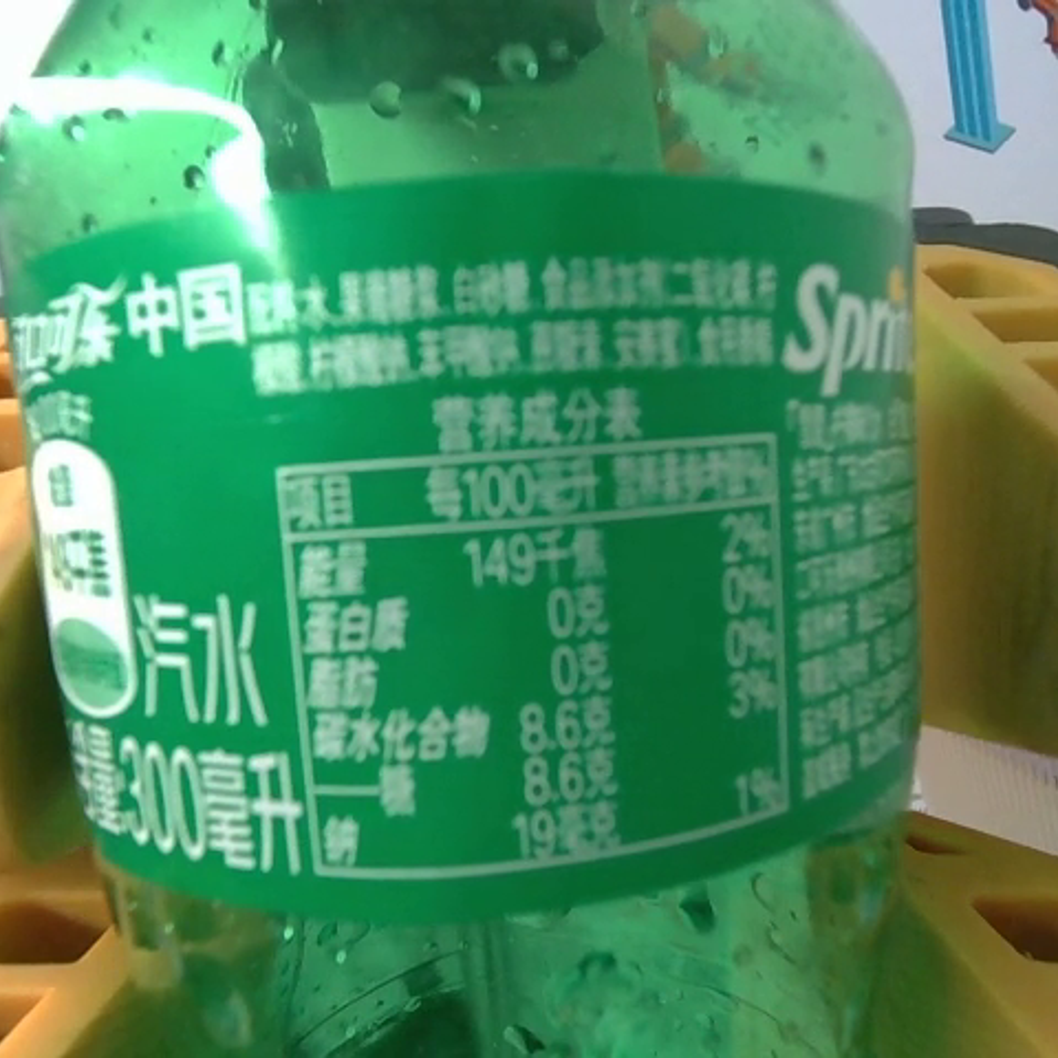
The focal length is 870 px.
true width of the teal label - 4 cm.
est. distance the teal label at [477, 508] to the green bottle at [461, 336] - 1 cm.
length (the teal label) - 6 cm.
